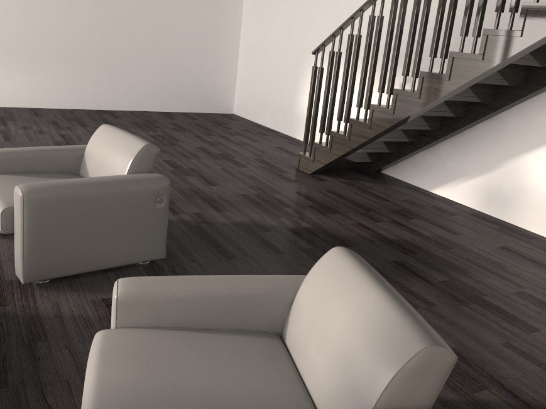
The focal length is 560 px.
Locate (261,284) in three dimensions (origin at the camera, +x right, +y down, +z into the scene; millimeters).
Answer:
(-42, 279, 1965)

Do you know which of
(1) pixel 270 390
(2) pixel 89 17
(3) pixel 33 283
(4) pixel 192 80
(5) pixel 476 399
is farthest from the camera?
(4) pixel 192 80

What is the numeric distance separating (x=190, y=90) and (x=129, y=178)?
6.44 meters

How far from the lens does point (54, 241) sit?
2867mm

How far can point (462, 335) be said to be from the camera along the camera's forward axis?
2.91 metres

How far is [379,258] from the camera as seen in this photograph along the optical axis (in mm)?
3832

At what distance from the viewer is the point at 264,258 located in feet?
11.8

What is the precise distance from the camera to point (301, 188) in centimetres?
539

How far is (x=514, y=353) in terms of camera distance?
280 centimetres

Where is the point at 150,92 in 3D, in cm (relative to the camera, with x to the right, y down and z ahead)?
(-199, -181, 893)

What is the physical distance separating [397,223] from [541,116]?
152cm

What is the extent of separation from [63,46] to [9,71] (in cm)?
84

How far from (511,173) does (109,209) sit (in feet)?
11.8

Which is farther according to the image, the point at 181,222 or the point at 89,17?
the point at 89,17

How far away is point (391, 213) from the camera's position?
489 cm

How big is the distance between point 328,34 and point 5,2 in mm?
4488

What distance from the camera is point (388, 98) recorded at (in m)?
4.85

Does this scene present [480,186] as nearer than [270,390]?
No

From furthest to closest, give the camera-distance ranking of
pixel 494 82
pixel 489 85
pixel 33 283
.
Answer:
pixel 489 85 → pixel 494 82 → pixel 33 283

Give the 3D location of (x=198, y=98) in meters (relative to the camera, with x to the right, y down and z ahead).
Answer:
(-1.26, -1.79, 9.36)

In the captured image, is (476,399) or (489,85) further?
(489,85)

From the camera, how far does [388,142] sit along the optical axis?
5.95m

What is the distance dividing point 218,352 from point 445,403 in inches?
43.5
